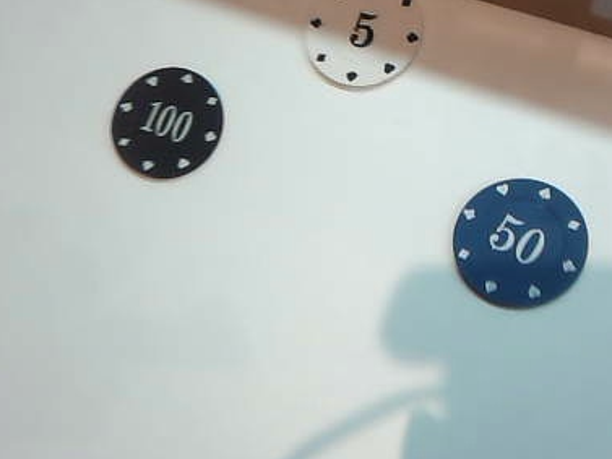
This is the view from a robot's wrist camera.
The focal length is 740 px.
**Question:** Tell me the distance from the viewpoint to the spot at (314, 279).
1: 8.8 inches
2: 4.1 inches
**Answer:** 1

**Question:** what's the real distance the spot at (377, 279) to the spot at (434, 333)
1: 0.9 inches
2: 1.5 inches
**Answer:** 1

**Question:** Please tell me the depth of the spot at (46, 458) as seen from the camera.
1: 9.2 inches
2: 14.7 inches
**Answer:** 1

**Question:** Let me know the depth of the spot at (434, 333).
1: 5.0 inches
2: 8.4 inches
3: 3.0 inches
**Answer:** 2

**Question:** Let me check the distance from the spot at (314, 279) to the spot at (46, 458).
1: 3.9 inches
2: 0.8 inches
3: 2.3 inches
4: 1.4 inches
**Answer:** 1

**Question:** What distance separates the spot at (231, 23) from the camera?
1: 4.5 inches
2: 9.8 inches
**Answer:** 2

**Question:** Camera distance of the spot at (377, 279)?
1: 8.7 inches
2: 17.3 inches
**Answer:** 1

